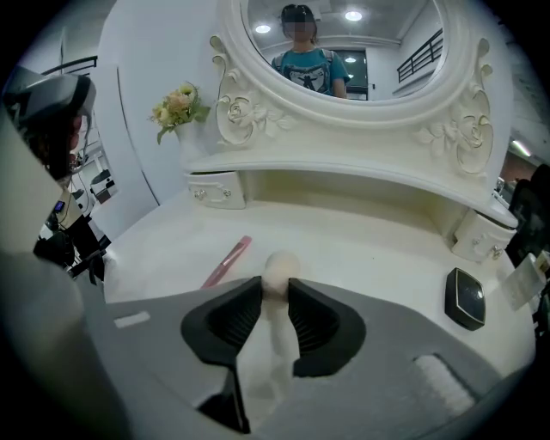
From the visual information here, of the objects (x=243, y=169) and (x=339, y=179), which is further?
(x=339, y=179)

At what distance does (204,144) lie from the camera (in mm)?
352

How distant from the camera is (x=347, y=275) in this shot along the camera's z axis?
12.6cm

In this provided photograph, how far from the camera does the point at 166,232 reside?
0.718 feet

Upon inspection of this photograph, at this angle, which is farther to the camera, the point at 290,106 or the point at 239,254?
the point at 290,106

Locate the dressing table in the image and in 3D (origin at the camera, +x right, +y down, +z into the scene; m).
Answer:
(369, 250), at (0.126, 0.045, 0.146)

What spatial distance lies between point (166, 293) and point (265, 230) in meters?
0.163

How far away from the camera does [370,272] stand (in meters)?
0.122

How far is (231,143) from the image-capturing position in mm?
314

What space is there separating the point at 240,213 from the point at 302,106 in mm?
237

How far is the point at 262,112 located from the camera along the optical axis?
0.787ft

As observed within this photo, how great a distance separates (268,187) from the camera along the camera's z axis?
1.020 feet

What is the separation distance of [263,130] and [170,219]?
29.9cm

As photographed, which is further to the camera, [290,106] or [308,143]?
[308,143]

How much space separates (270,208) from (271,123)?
19.1 centimetres

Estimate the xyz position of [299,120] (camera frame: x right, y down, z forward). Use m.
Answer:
(0.050, -0.194, 0.224)

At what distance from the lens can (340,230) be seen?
0.594ft

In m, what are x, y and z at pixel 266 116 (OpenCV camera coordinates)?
(-0.017, -0.221, 0.243)
